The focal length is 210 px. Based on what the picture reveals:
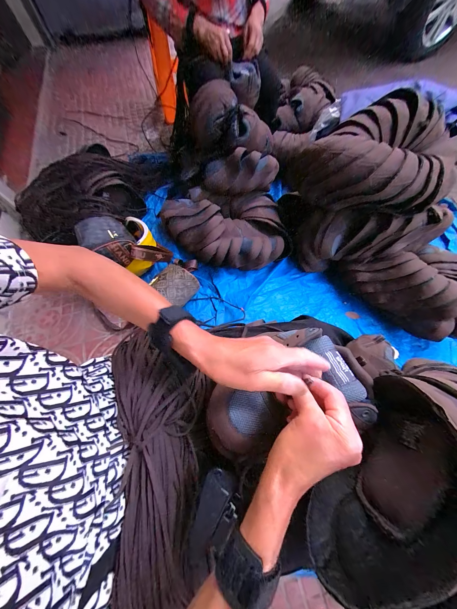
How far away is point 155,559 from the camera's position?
0.235 m

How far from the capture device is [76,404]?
0.226 m

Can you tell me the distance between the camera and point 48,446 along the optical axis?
0.576ft

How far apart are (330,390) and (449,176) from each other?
0.716 meters

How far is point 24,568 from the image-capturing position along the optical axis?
0.152 m

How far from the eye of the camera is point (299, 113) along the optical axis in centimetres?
100.3

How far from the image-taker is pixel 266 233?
2.567ft

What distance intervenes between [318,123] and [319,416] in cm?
104.1

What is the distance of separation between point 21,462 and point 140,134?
150.8 cm

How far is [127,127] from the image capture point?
1.224 m

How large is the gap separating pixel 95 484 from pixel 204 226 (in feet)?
2.379

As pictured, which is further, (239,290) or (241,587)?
(239,290)

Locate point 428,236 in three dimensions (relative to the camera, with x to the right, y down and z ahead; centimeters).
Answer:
(67.0, -22.9, 70.3)

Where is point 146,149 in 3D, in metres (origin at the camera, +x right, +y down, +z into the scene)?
(-0.486, -0.918, 1.237)

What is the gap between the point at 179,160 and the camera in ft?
2.905

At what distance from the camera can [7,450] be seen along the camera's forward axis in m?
0.153

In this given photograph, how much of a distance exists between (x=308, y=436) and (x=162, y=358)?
21.9 cm

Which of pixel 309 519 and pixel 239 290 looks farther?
pixel 239 290

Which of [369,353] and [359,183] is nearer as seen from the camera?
[369,353]

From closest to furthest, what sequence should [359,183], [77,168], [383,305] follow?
[359,183], [383,305], [77,168]

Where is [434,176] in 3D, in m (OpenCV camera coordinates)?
(0.524, -0.327, 0.533)

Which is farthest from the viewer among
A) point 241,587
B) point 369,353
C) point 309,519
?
point 369,353

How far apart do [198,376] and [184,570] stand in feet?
0.661
